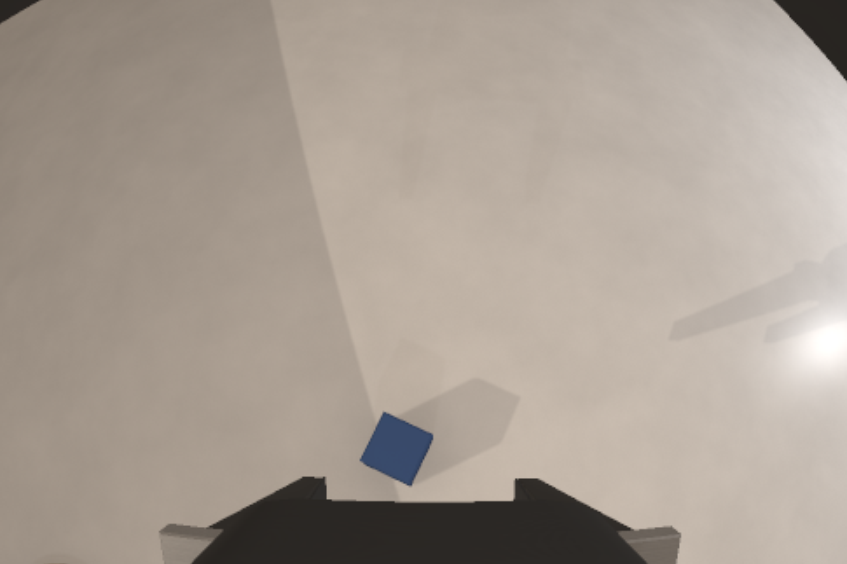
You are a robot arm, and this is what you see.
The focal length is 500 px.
Operator: Before grasping the spot at (x=215, y=140), what lateral and vertical alignment move is needed? Reply in plain English.
Robot: Go 5.9 inches to the left and 7.6 inches up.
Operator: How far should you strafe to line up with the cube at (x=397, y=449)? Reply in plain English.
Robot: It's 0.4 inches to the left.
Operator: What is the two-direction offset between the gripper axis and the spot at (x=124, y=552)? Reply in plain English.
Robot: That's 6.7 inches to the left and 2.8 inches down.
Operator: Looking down the gripper's axis, how far ahead of the tips is the cube at (x=397, y=449)? Reply in plain English.
Robot: 2.8 inches ahead.
Operator: how much further forward from the jaw tips to the spot at (x=124, y=552)
Reply in plain English.
Robot: It's 2.9 inches.
